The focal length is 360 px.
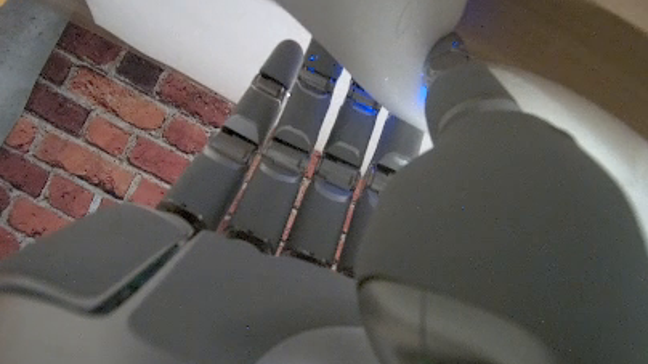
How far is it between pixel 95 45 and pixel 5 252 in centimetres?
42.7

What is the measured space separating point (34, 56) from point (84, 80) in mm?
137

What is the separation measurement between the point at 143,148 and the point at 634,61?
2.636ft

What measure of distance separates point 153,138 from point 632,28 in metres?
0.80

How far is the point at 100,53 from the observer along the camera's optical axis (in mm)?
751

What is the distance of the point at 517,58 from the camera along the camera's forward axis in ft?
0.47

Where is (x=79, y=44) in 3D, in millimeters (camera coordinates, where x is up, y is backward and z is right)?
(264, -748, -504)

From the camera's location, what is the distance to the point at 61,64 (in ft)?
2.44

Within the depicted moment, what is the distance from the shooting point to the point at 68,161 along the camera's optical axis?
747 mm

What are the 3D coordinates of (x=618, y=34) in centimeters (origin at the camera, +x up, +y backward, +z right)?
(4.3, -10.9, 9.3)

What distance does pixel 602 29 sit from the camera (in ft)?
0.36

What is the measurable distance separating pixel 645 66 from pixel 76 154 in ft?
2.89

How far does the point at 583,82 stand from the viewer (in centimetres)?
13.7

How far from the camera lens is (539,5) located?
11.4 cm

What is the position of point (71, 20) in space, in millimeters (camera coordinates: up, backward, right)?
(299, -720, -502)

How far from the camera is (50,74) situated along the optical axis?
0.74m

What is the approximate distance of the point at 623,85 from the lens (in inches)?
5.07

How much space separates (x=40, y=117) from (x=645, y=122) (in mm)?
931
